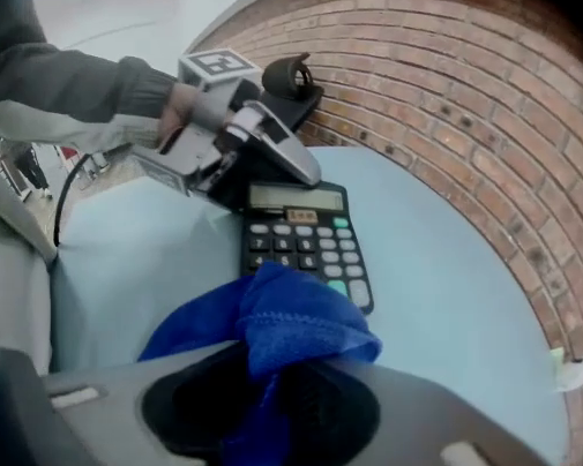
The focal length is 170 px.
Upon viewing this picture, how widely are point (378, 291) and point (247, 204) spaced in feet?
0.57

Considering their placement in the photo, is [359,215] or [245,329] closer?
[245,329]

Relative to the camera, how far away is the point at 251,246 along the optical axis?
0.525ft

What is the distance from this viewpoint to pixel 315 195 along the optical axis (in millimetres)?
195

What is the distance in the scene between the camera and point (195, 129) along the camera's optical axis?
0.423 ft

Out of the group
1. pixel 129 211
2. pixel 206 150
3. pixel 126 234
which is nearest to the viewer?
pixel 206 150

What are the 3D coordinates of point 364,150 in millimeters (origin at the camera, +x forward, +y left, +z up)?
(540, -237, 268)

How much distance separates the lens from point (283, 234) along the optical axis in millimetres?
173

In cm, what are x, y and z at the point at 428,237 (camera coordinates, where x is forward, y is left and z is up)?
(28.4, -25.0, -0.1)

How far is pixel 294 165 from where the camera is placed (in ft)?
0.56

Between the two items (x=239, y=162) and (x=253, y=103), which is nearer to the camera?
(x=253, y=103)

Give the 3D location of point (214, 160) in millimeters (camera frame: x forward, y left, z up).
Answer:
(140, 65, 65)

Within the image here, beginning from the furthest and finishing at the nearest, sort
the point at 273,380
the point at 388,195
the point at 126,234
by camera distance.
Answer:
the point at 388,195 → the point at 126,234 → the point at 273,380

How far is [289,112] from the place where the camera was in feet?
1.84

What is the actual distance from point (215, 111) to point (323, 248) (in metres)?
0.16

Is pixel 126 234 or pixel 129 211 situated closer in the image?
pixel 126 234

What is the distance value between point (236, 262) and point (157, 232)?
0.363ft

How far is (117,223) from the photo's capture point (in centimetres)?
17.3

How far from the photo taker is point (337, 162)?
414 millimetres

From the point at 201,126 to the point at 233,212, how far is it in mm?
106

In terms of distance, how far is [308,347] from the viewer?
7.9 cm

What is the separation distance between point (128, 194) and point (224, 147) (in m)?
0.20

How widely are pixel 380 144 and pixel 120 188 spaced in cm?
69.8
